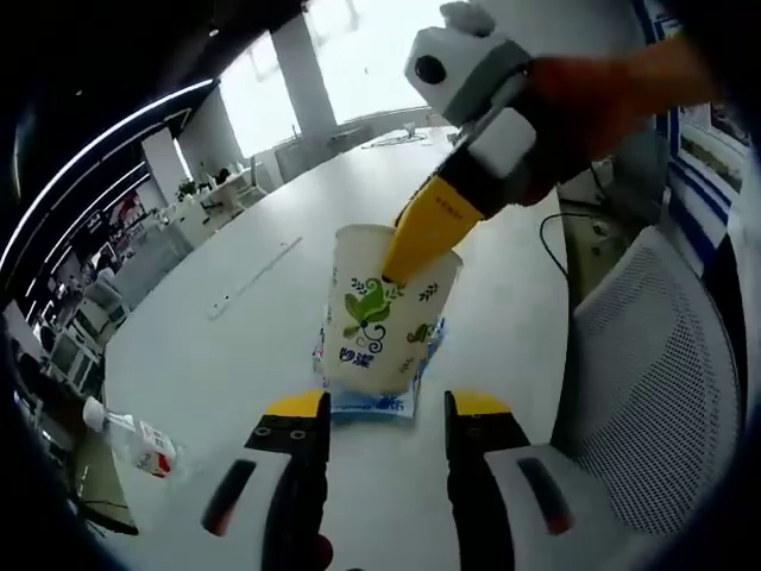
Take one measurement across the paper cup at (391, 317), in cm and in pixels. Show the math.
True size ~ 5.5 cm
Opposite edges: (330, 293), (430, 332)
Apparent size = sqrt((430 - 330)**2 + (332 - 293)**2) = 107 px
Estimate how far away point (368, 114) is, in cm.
230.0
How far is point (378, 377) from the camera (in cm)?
11.9
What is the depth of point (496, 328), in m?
0.28
